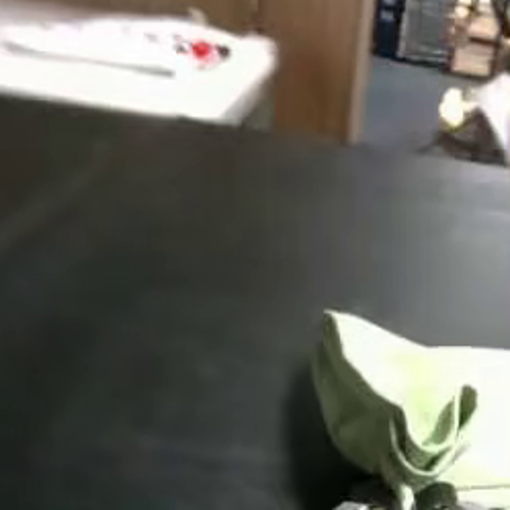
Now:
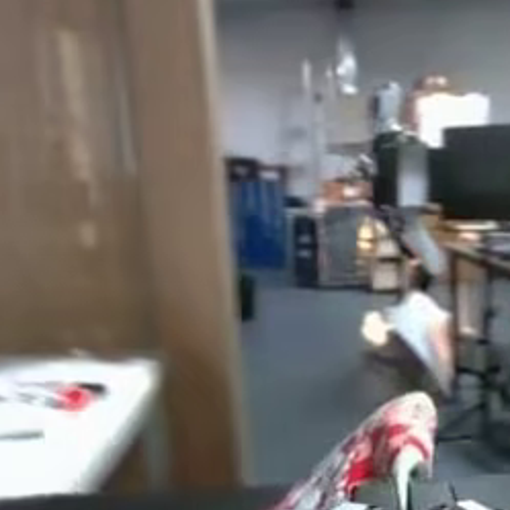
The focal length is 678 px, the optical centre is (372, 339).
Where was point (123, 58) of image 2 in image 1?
out of view
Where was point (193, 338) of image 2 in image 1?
[314, 31]
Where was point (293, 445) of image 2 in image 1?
hidden
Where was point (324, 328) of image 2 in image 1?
[398, 98]
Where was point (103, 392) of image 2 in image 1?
[227, 54]
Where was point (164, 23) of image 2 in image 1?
out of view
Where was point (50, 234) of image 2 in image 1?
out of view
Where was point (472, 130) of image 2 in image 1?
out of view
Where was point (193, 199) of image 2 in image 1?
out of view
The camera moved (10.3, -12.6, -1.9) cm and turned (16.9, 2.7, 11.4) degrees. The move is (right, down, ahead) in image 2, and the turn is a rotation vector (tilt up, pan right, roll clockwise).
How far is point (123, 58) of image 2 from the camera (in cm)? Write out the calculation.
Same point in image 1: out of view, so can't triangulate
Depth ≈ 129.5 cm
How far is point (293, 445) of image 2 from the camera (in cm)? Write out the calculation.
Same point in image 1: hidden, so can't triangulate
Depth ≈ 276.7 cm
